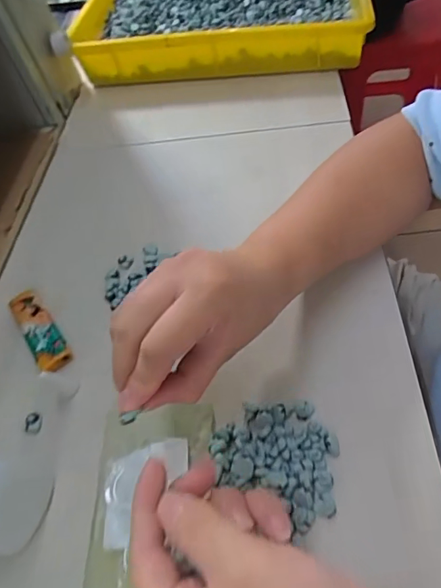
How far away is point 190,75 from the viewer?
22.00 inches

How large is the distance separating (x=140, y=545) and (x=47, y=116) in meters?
0.469

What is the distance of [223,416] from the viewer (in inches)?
12.74

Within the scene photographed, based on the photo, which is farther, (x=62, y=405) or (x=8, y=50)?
(x=8, y=50)

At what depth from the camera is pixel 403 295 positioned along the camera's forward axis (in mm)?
470

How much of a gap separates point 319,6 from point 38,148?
42.4cm

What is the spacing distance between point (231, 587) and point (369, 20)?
0.523 meters

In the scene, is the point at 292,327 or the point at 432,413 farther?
the point at 432,413

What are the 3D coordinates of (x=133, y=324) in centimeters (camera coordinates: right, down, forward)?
(-4.2, 1.4, 24.0)

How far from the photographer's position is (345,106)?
1.583 feet

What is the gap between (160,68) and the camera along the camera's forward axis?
548 millimetres

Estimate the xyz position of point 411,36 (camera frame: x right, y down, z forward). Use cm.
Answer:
(49.1, -66.2, 106.0)

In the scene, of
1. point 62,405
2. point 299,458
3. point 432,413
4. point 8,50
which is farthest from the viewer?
point 8,50

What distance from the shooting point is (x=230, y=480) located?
293mm

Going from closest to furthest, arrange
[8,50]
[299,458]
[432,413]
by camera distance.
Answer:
[299,458] < [432,413] < [8,50]

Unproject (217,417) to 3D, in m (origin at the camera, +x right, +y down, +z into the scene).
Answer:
(-0.001, 0.081, 0.323)

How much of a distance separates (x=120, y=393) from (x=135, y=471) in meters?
0.081

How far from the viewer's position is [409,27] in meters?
1.054

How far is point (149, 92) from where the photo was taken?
57.3 centimetres

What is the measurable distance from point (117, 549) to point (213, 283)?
0.537 feet

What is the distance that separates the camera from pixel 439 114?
32.7cm

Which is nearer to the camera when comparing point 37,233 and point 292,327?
point 292,327

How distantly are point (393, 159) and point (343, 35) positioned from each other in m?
0.229
